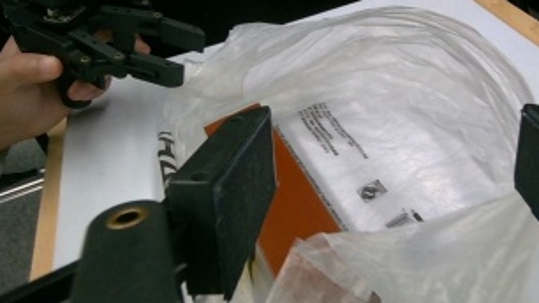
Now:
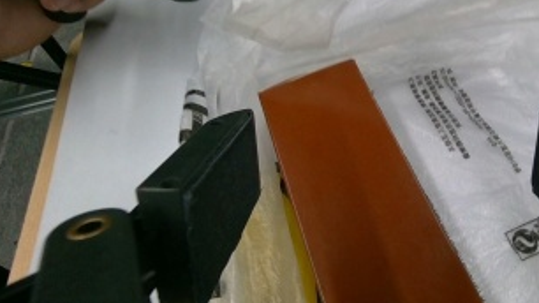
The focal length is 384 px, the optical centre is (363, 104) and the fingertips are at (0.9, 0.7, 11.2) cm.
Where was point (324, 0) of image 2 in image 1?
[236, 72]
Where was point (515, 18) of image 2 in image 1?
[345, 70]
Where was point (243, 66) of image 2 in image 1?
[193, 114]
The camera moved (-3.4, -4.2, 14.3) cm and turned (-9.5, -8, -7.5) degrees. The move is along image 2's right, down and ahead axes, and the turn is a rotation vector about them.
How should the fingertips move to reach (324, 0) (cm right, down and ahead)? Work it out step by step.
Same point in image 1: (236, 72)
Lens distortion: small
Without the rotation = (236, 72) rotated by (9.5, 8, 7.5) degrees = (300, -4)
Shift in x = 300 − 324 = -24 px
Pixels from centre = 300 − 363 = -63 px
Depth = (focal length × move right − pixels from centre × move ahead) ÷ shift = (384 × (-3.4) − (-63) × 14.3) ÷ (-24) = (-1305.6 − (-900.9)) ÷ (-24) = -404.7 ÷ (-24) = 16.9 cm
Right of the camera = (x − centre x) × depth ÷ focal length = (324 − 363) × 16.9 ÷ 384 = -1.7 cm
Down from the camera = (y − centre y) × depth ÷ focal length = (0 − 104) × 16.9 ÷ 384 = -4.6 cm
Offset = (right, down, depth) − fingertips = (-1.7, -4.6, 16.9) − (0.9, 0.7, 11.2) = (-2.6, -5.3, 5.7) cm
Between the fingers? no
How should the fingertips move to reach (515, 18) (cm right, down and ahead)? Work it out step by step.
Same point in image 1: (345, 70)
Lens distortion: small
Without the rotation = (345, 70) rotated by (9.5, 8, 7.5) degrees = (408, 5)
Shift in x = 408 − 515 = -107 px
Pixels from centre = 408 − 363 = 45 px
Depth = (focal length × move right − pixels from centre × move ahead) ÷ shift = (384 × (-3.4) − 45 × 14.3) ÷ (-107) = (-1305.6 − 643.5) ÷ (-107) = -1949.1 ÷ (-107) = 18.2 cm
Right of the camera = (x − centre x) × depth ÷ focal length = (515 − 363) × 18.2 ÷ 384 = 7.2 cm
Down from the camera = (y − centre y) × depth ÷ focal length = (18 − 104) × 18.2 ÷ 384 = -4.1 cm
Offset = (right, down, depth) − fingertips = (7.2, -4.1, 18.2) − (0.9, 0.7, 11.2) = (6.3, -4.8, 7.0) cm
Between the fingers? no
